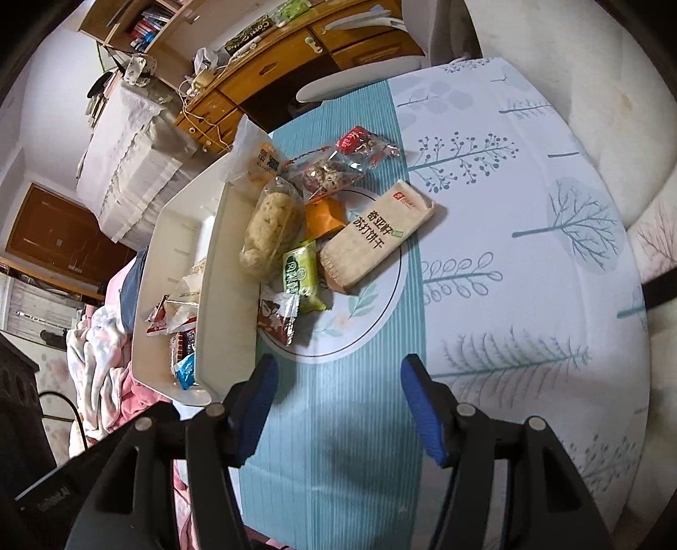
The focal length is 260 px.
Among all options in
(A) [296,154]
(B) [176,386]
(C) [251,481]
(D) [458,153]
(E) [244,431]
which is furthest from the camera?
(A) [296,154]

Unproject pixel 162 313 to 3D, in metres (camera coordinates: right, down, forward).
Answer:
(-0.279, 0.034, 0.339)

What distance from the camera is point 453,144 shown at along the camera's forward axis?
234 mm

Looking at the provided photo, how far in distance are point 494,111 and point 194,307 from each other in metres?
0.460

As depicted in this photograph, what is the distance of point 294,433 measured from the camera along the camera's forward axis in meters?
0.243

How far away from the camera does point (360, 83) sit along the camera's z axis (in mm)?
333

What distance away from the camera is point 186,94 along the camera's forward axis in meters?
0.911

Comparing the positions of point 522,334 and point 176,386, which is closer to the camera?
point 522,334

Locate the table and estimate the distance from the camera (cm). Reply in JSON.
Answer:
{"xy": [529, 237], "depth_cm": 17.9}

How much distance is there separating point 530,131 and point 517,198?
103 mm

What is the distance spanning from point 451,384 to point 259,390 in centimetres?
15.8

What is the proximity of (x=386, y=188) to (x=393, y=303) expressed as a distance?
0.127 metres

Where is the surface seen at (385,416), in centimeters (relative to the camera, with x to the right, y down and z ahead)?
(3.9, 10.8, 20.6)

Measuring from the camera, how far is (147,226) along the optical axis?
1.587 m

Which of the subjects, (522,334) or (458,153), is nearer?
(522,334)

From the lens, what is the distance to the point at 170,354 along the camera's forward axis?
0.355 m

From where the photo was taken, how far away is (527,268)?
17.6 cm

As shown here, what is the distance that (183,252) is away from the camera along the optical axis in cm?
43.9
